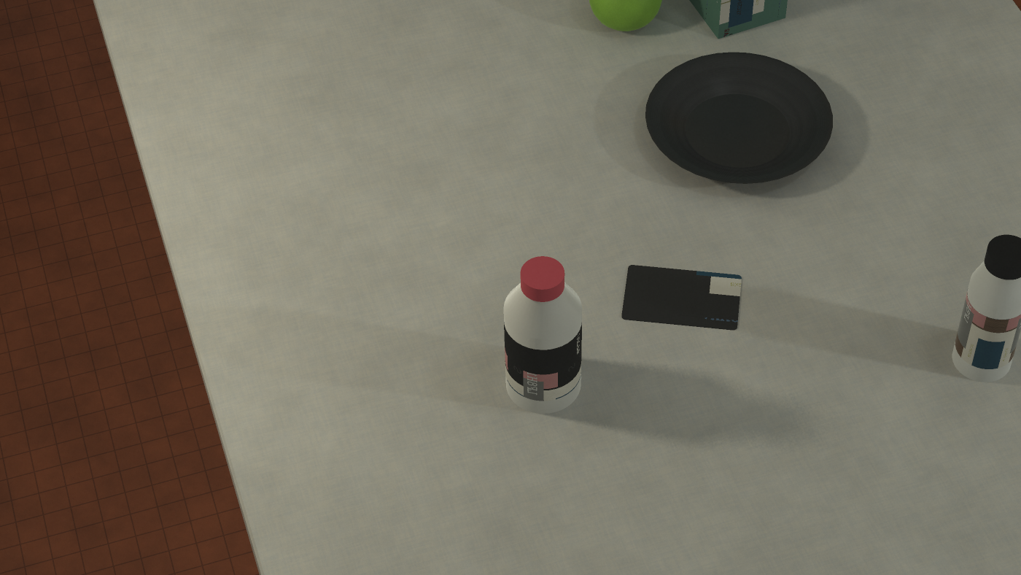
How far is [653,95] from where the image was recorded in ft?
5.266

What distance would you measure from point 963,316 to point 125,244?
4.985 feet

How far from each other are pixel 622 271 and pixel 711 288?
0.069 metres

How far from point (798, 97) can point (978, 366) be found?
0.984ft

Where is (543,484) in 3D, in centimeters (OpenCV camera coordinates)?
(2.3, 13.7, 138.3)

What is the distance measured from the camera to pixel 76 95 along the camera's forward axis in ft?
9.393

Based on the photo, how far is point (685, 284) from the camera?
1.499 meters

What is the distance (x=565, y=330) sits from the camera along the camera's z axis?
1.362 metres

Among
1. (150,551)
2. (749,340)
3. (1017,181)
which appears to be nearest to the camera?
(749,340)

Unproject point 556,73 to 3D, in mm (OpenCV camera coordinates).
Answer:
(38, -178, 1653)

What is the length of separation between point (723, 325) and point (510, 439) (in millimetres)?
187

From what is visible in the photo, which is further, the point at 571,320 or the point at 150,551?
the point at 150,551

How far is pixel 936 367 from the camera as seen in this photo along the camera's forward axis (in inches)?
56.88

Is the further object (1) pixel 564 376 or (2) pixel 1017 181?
(2) pixel 1017 181

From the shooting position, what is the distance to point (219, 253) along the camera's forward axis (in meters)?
1.529

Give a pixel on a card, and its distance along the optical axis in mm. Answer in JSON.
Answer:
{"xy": [682, 297], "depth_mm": 1491}

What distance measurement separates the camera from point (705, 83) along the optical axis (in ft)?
5.339

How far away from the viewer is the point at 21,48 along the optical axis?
293.0 cm
